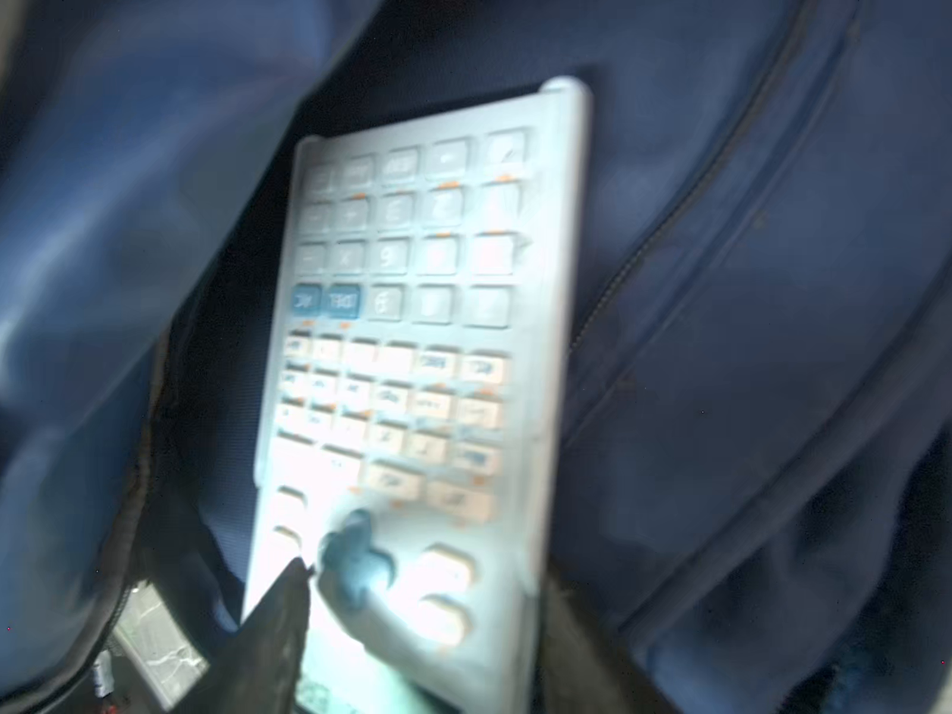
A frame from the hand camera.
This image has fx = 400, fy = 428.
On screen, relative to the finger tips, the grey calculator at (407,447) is higher.
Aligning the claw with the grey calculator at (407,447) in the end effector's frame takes 0.1 inches left and 1.0 inches up.
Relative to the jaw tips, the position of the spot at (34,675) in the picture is lower.
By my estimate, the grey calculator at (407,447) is 3.7 inches from the camera.
